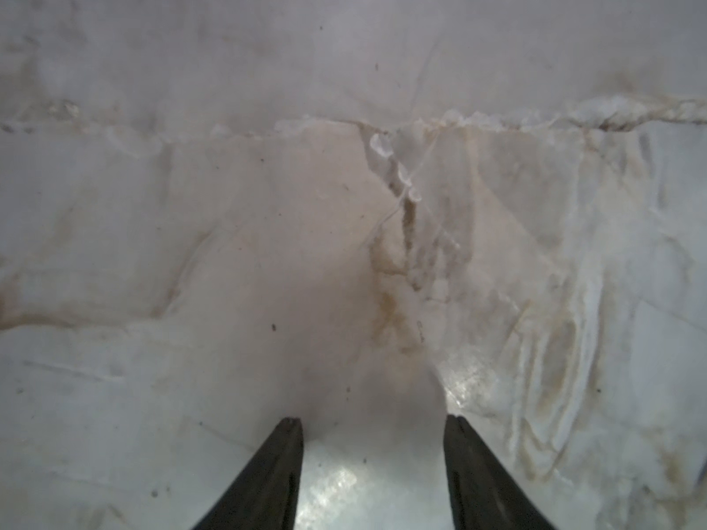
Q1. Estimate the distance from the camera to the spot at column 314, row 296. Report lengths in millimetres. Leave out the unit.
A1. 100

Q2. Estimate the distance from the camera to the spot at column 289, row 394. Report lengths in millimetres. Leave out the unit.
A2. 101

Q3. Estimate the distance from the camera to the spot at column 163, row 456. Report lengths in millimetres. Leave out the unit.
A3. 103

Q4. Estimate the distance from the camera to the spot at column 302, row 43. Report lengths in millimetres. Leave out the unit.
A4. 96

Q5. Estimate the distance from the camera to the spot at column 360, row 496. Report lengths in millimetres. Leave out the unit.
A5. 103

